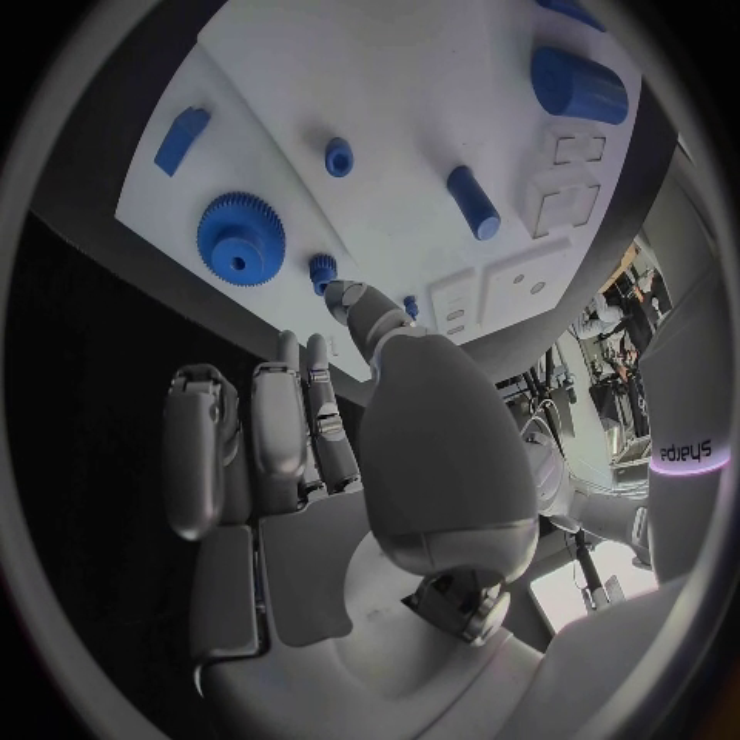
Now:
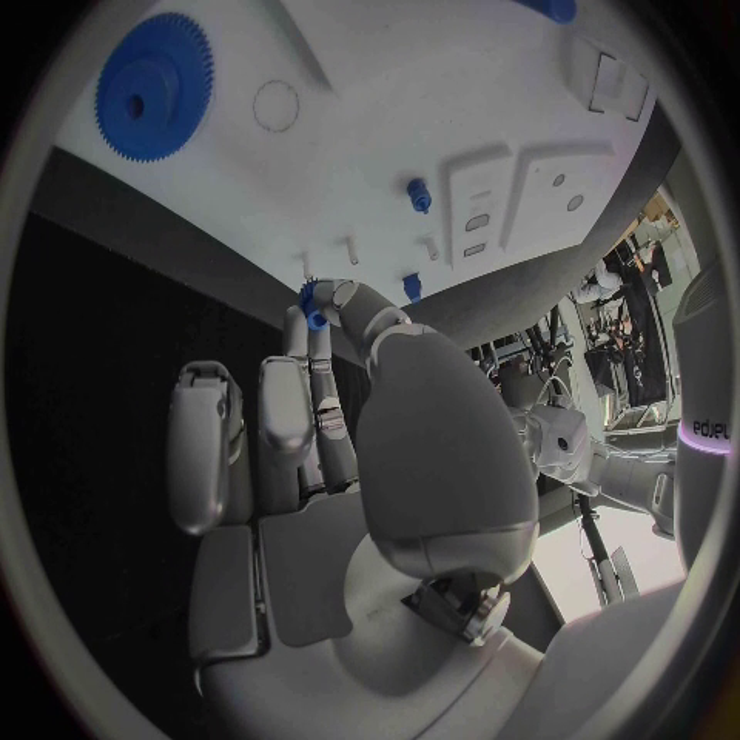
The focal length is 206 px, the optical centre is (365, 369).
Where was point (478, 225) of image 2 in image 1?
[456, 316]
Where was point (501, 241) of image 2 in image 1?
[478, 320]
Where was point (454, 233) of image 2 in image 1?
[438, 323]
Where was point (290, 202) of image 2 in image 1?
[326, 312]
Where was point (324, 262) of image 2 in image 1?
[345, 343]
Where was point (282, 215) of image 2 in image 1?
[321, 318]
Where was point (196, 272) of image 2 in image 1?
[252, 342]
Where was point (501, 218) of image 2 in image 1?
[475, 307]
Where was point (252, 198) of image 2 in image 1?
[302, 309]
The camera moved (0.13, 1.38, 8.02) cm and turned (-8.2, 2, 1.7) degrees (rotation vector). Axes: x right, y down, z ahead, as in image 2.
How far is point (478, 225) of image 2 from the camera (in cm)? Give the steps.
Same point in image 1: (456, 316)
Lens distortion: too large to triangulate
Depth by eye ≈ 15.1 cm
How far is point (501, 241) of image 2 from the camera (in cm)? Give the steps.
Same point in image 1: (478, 320)
Lens distortion: too large to triangulate
Depth by eye ≈ 18.0 cm
